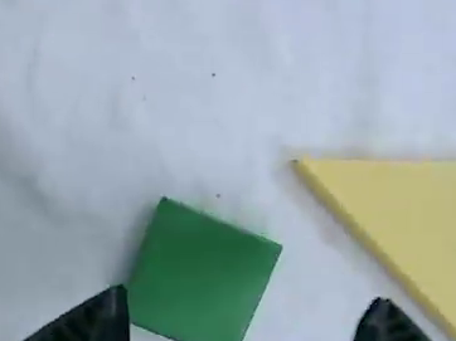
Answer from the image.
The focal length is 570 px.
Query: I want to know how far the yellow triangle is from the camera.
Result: Roughly 6.1 inches from the viewpoint.
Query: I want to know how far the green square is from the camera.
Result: Roughly 6.2 inches from the viewpoint.
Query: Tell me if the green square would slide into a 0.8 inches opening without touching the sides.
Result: no
